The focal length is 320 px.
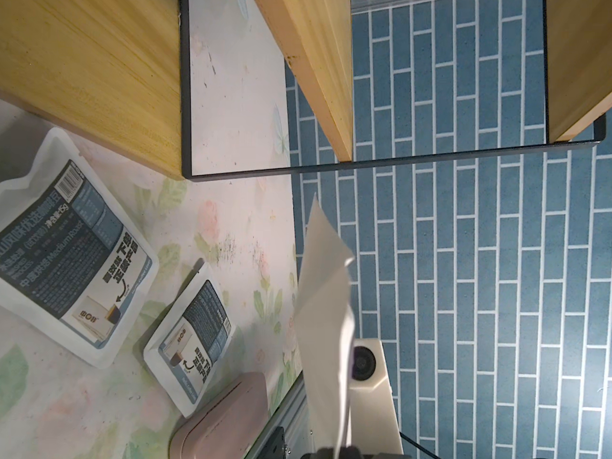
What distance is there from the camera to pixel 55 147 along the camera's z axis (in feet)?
0.710

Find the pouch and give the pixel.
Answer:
(325, 285)

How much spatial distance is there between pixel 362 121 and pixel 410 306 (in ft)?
1.245

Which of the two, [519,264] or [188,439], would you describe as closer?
[188,439]

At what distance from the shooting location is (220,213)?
40.9cm

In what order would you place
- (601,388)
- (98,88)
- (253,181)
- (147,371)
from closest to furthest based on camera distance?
1. (98,88)
2. (147,371)
3. (253,181)
4. (601,388)

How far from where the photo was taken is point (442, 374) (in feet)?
2.116

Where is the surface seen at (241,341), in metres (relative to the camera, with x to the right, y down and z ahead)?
(-0.087, 0.145, 0.436)

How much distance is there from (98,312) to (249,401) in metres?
0.221

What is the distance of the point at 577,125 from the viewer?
0.221 m

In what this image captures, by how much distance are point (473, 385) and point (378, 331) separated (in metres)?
0.230

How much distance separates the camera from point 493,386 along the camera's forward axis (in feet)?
2.020

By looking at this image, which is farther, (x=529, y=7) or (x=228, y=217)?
(x=529, y=7)

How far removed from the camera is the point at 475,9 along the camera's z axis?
0.627 metres

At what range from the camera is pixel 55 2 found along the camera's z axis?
227mm

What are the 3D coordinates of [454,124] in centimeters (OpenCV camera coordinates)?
(29.6, -19.2, 63.6)

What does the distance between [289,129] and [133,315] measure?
54.4 centimetres

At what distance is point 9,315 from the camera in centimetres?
19.1

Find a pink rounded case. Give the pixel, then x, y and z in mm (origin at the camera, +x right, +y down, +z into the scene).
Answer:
(218, 429), at (-89, 192, 319)
